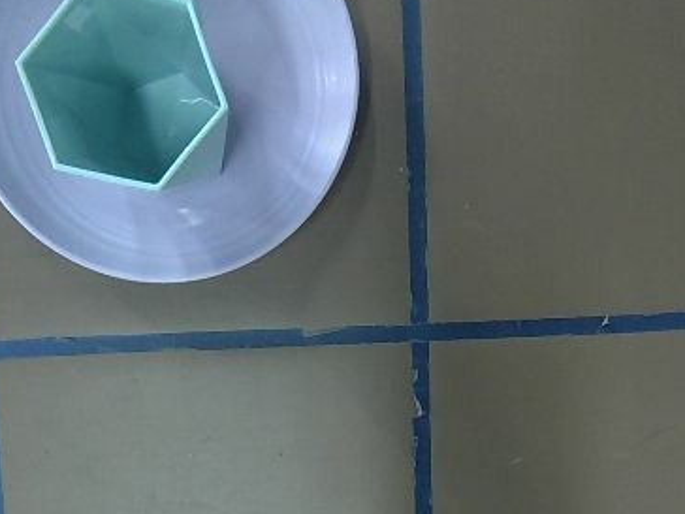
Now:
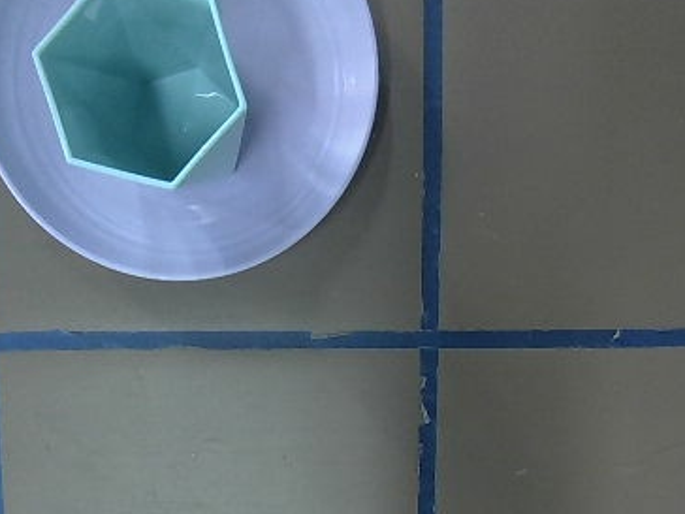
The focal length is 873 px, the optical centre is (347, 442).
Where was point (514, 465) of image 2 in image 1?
[509, 455]
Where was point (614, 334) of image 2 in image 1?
[602, 320]
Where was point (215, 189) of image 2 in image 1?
[202, 191]
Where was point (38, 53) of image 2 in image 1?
[21, 62]
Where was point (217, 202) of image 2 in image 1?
[205, 204]
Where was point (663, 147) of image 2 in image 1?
[644, 134]
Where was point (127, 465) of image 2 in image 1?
[125, 468]
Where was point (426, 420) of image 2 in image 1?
[419, 413]
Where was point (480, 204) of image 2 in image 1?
[465, 197]
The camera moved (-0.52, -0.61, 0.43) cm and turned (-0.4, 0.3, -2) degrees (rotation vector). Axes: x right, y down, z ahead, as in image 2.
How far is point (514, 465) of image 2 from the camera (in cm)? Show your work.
In image 1: (509, 455)
Lens distortion: small
With the camera's turn undone = (509, 455) rotated by (0.4, -0.3, 2) degrees = (504, 454)
Parallax in y = 454 − 465 = -11 px
Pixels from centre = 454 − 442 = 12 px
Depth = (focal length × move down − pixels from centre × move ahead) / parallax = (873 × (-0.61) − 12 × 0.43) / (-11) = (-532.53 − 5.16) / (-11) = -537.69 / (-11) = 48.9 cm
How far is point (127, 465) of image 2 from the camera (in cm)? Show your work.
In image 1: (125, 468)
Lens distortion: small
With the camera's turn undone = (125, 468) rotated by (0.4, -0.3, 2) degrees = (119, 454)
Parallax in y = 454 − 465 = -11 px
Pixels from centre = 454 − 442 = 12 px
Depth = (focal length × move down − pixels from centre × move ahead) / parallax = (873 × (-0.61) − 12 × 0.43) / (-11) = (-532.53 − 5.16) / (-11) = -537.69 / (-11) = 48.9 cm
